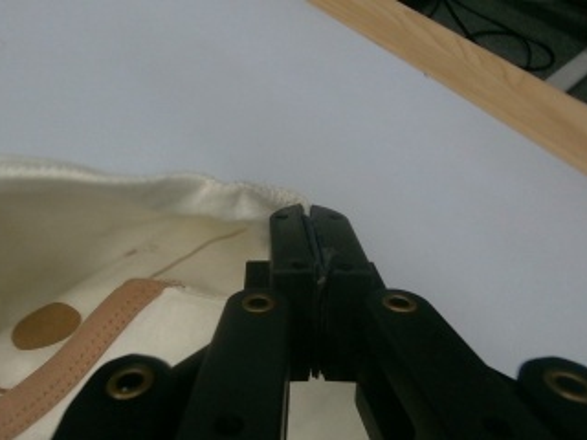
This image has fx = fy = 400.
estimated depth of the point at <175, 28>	0.32 metres
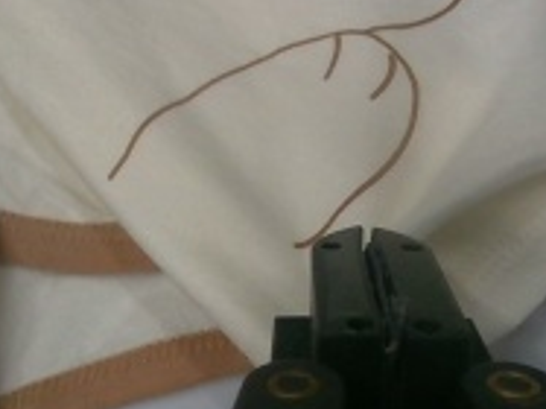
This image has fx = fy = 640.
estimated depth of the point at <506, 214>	0.11 metres
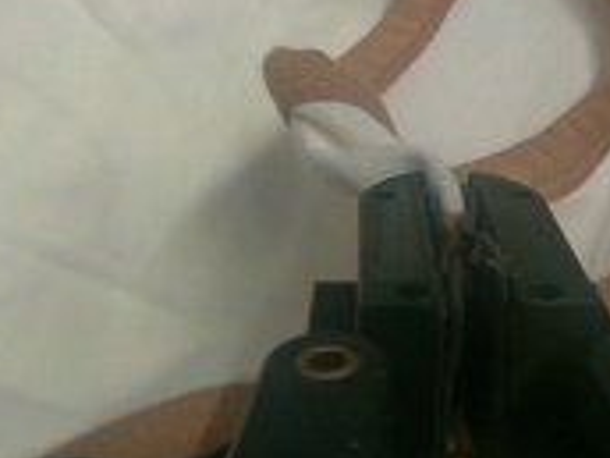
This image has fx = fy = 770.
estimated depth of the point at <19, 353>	0.14 metres
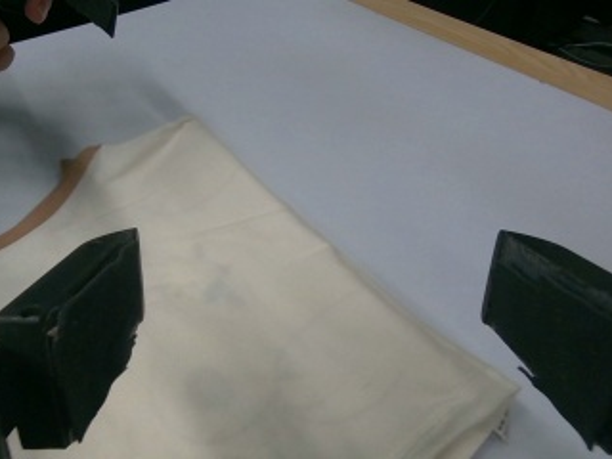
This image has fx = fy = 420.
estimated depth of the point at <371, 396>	0.19 metres
